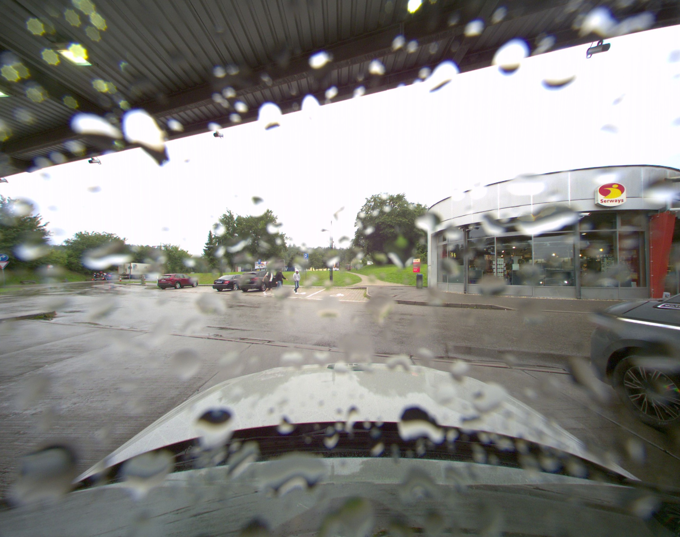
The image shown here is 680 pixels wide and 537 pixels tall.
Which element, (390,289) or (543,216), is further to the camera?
(390,289)

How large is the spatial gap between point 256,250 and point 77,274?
117ft

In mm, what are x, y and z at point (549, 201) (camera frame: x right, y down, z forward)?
(8880, -2817, 11048)

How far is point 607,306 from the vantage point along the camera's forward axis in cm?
291

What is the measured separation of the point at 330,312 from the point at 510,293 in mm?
8965

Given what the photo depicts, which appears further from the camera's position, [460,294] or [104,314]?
[460,294]

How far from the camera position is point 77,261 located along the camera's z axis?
170ft

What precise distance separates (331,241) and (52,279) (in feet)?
181

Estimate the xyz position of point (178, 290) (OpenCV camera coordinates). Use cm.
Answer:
(-1660, 230, 2535)

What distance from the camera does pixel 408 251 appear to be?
41.0 metres

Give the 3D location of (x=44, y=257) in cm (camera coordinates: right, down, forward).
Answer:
(-5069, -162, 4297)

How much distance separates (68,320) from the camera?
27.2ft

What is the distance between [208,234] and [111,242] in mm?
32421

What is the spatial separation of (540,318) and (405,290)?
328 inches

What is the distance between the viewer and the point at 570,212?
36.3 ft

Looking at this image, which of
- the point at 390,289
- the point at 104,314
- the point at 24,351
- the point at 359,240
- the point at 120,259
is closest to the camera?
the point at 24,351

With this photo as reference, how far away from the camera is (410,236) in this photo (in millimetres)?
44029

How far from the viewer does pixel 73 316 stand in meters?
9.29

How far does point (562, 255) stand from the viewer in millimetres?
19523

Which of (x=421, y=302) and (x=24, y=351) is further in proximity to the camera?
(x=421, y=302)

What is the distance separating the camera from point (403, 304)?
1067cm

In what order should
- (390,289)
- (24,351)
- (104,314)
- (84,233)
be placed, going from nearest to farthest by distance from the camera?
(24,351)
(104,314)
(390,289)
(84,233)

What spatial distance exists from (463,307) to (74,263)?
72.7 metres
